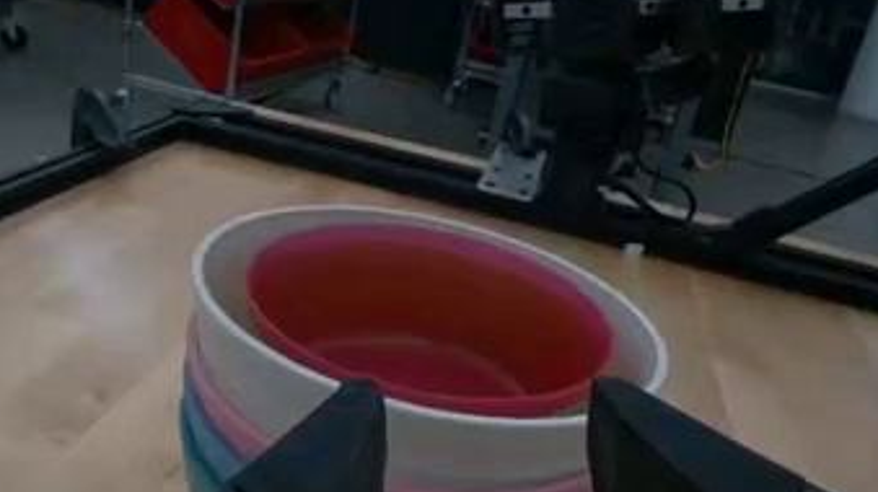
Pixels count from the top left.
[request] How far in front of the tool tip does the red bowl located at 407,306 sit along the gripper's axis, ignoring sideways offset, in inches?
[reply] 7.9 inches
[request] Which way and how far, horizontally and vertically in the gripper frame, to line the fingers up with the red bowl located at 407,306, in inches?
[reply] 0.6 inches to the left and 2.6 inches down
